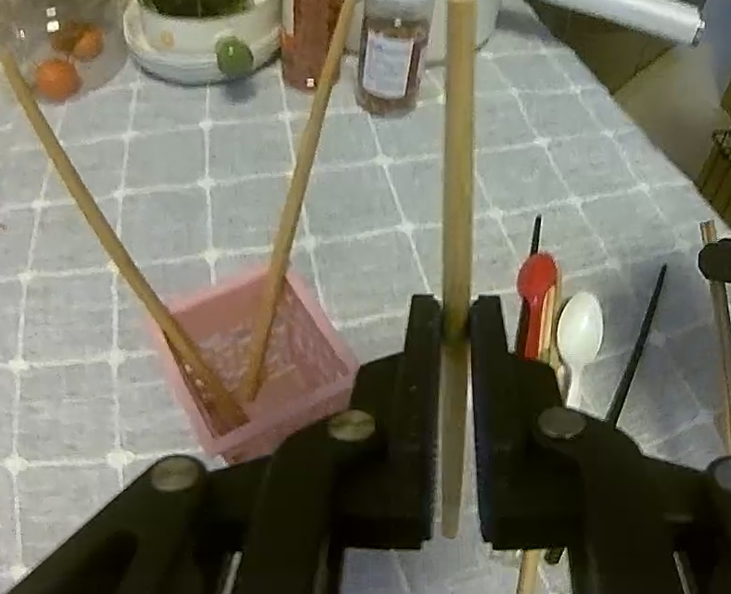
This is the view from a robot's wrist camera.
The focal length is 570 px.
> If you stretched a string from point (x=323, y=342) straight to point (x=208, y=310), how long would it be? In inches, please.
2.3 inches
> Which lies at a shorter distance from the camera: point (x=263, y=250) or point (x=323, y=342)?
Point (x=323, y=342)
> Give the depth of point (x=303, y=380) relative to the camera. In inches, please.
13.5 inches
> Please tell me the depth of point (x=208, y=310) as seen from the camera. In inches, please.
10.6 inches
> From this vantage point, how far off is point (x=573, y=526)? In inches, please.
2.8 inches
> Check which of point (x=314, y=54) and point (x=12, y=347) is farther from the camera.
Point (x=314, y=54)
